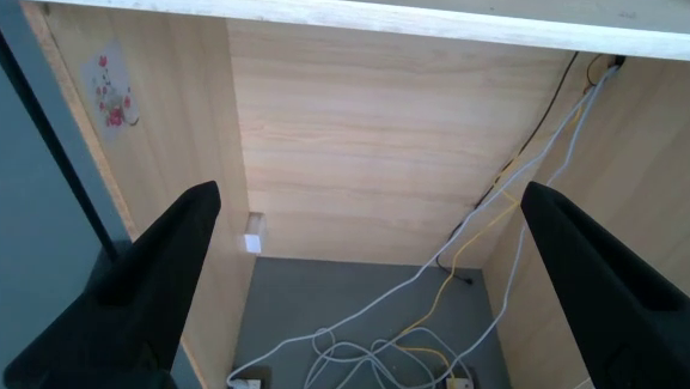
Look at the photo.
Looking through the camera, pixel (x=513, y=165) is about 99.0 cm away.
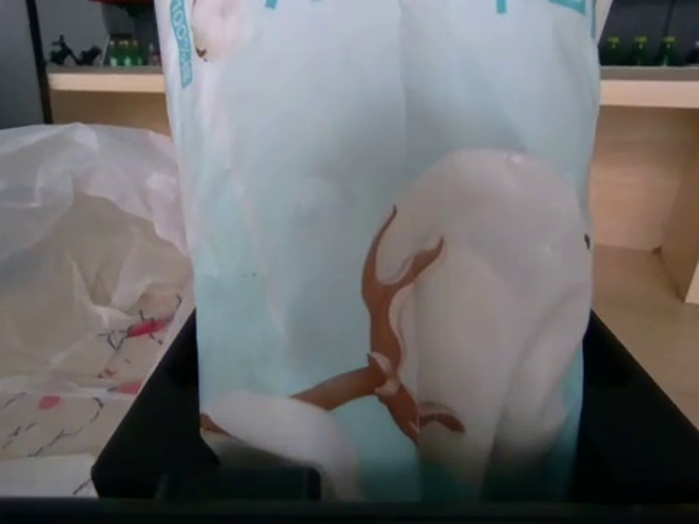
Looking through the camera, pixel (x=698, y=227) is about 39.9 cm away.
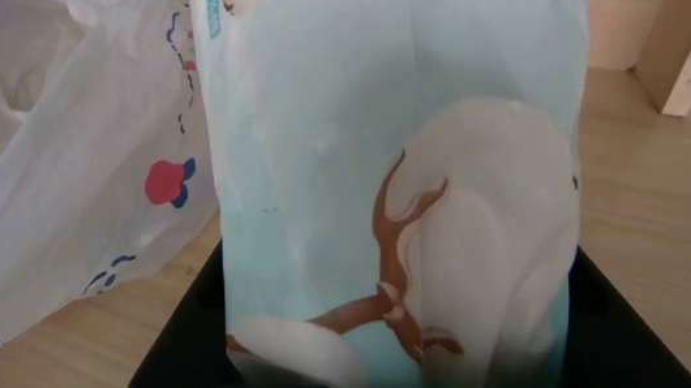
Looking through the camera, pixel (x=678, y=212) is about 25.1 cm away.
